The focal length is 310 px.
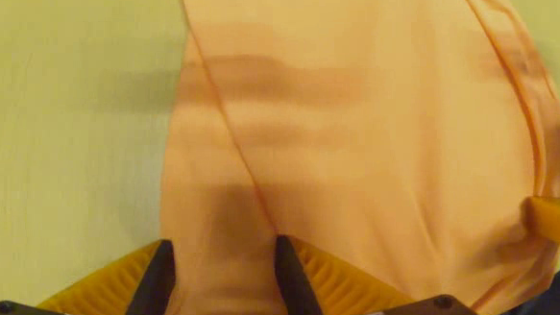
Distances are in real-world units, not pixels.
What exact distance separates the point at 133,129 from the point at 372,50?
15.8 cm

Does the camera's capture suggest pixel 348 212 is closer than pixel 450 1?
Yes

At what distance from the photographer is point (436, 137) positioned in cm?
17.9

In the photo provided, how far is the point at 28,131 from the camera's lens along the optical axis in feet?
0.486

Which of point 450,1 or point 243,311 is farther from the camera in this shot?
point 450,1

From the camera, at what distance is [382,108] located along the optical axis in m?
0.177

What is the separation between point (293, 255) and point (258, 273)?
0.031 meters

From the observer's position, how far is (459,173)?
0.584 feet

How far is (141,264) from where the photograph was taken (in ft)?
0.383

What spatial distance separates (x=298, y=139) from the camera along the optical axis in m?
0.167

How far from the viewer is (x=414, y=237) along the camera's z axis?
0.168 m

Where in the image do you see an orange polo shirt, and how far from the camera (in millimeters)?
(343, 50), 179 millimeters

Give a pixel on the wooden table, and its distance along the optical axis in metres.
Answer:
(25, 77), 0.152 metres

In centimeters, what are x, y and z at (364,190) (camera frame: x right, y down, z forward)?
(4.8, 2.2, 16.8)

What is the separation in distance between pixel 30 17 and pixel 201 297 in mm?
261

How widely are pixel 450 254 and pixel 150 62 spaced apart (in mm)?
237

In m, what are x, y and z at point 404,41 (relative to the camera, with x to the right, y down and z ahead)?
(0.090, -0.086, 0.187)

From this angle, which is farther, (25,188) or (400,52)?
(400,52)

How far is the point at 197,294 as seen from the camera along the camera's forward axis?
148mm
